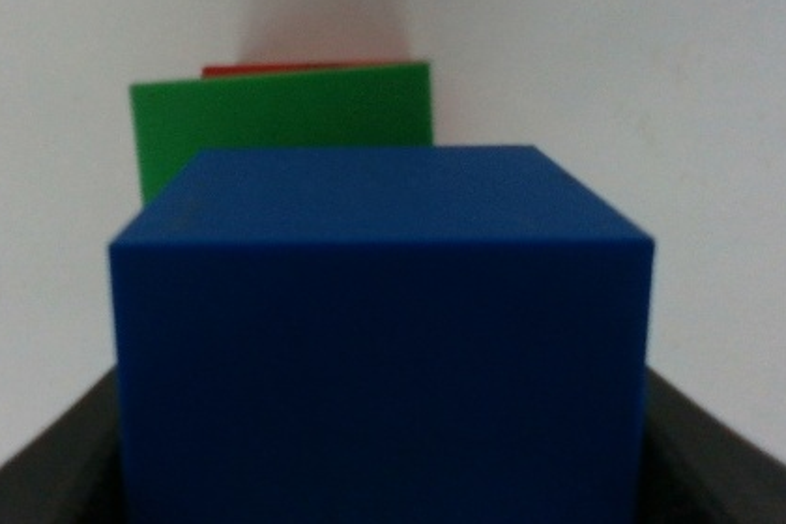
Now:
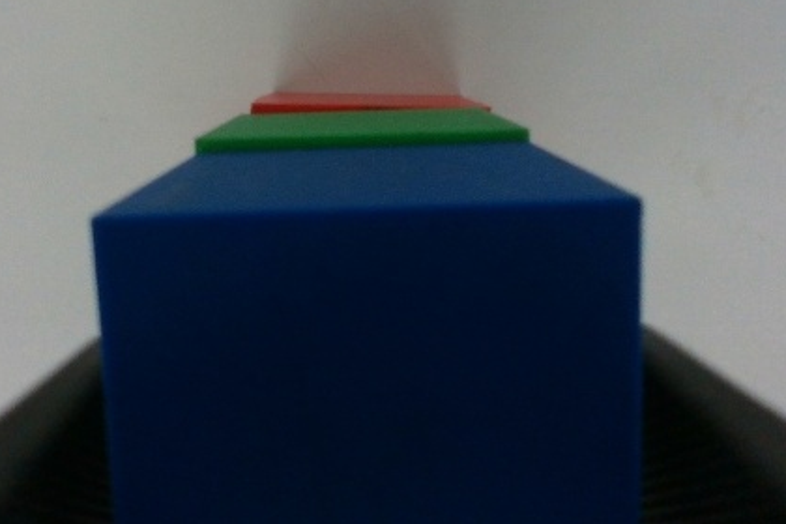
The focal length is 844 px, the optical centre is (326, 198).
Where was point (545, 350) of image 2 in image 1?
moved
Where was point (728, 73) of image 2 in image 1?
[665, 25]
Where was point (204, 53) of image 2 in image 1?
[167, 29]
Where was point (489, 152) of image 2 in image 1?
moved
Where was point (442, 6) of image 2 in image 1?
out of view
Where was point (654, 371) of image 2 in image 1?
on the gripper
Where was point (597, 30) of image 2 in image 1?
out of view
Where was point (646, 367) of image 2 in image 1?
on the gripper
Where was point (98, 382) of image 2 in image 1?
on the gripper
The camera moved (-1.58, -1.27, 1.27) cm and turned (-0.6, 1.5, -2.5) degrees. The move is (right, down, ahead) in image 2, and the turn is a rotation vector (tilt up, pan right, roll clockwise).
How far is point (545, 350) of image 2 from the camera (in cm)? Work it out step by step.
Match in image 1: it moved, so can't triangulate
Depth by eye ≈ 9.1 cm
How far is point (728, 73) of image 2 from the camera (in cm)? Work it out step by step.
Match in image 1: (665, 25)
Lens distortion: small
Corrected for the turn = (665, 25) rotated by (0.6, -1.5, 2.5) degrees = (648, 32)
Shift in x = 648 − 728 = -80 px
Pixels from centre = 648 − 326 = 322 px
Depth = (focal length × move right − pixels from centre × move ahead) / shift = (844 × (-1.58) − 322 × 1.27) / (-80) = (-1333.52 − 408.94) / (-80) = -1742.46 / (-80) = 21.8 cm
